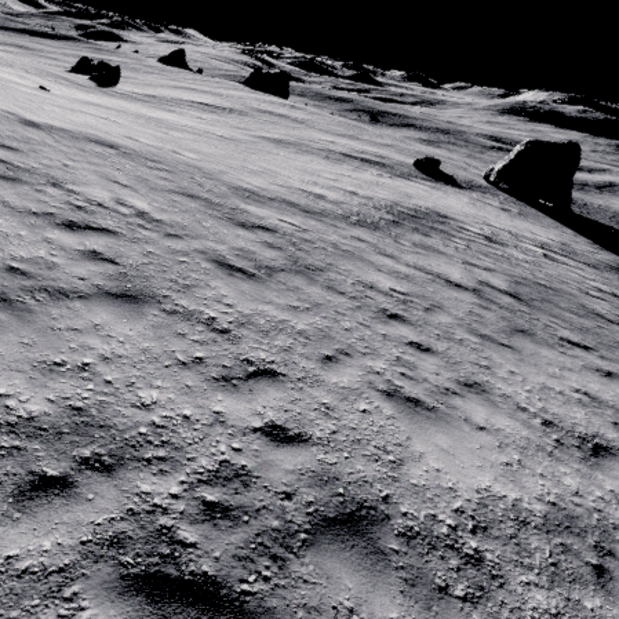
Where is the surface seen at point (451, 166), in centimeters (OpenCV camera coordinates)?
(1640, -1670, 4911)

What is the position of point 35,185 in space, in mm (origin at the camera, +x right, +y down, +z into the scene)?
(-5245, -2407, 8291)

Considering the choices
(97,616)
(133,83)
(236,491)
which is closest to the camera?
(97,616)

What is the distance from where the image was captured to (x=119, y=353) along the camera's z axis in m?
5.40

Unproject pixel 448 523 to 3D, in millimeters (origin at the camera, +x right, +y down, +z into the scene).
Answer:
(1551, 2334, 5185)

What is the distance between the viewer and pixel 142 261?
7407 millimetres

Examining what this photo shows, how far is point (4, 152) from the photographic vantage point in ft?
30.3

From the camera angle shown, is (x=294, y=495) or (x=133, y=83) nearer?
(x=294, y=495)

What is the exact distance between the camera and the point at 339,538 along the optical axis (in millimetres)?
4535

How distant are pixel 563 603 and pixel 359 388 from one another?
3222mm

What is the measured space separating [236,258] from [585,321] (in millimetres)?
11257

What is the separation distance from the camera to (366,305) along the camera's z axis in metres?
9.35

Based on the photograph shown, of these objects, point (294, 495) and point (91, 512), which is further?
point (294, 495)

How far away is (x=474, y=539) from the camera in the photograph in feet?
16.8

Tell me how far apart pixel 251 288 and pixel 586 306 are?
42.8 feet

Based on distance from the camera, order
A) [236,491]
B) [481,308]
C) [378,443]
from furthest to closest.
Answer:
[481,308]
[378,443]
[236,491]

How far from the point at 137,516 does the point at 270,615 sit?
1.32 m

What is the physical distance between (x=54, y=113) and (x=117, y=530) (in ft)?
52.5

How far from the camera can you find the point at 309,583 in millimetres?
4072

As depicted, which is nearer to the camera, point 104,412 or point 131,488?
point 131,488

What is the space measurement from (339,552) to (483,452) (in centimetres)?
301

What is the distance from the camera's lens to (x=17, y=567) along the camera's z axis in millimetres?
3292

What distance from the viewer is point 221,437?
496 centimetres
